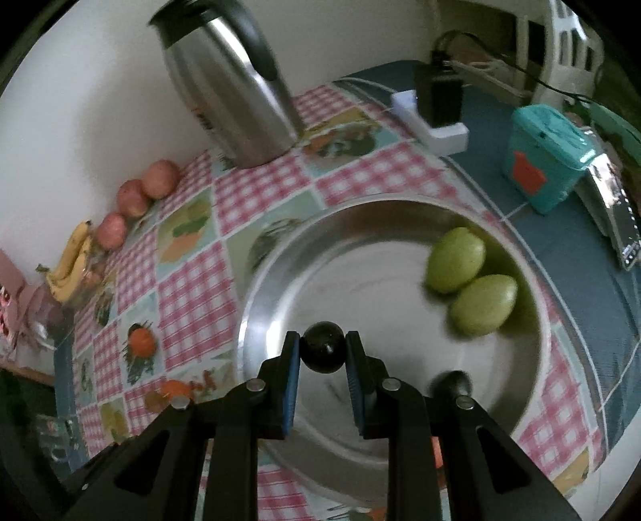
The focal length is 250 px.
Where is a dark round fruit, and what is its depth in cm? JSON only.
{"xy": [323, 348], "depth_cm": 10.9}
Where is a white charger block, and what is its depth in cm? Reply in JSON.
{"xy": [448, 140], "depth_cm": 20.6}
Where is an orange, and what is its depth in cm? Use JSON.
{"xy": [141, 339], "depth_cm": 22.8}
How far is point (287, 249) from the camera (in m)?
0.20
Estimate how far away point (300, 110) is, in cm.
34.1
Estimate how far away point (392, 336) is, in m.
0.18
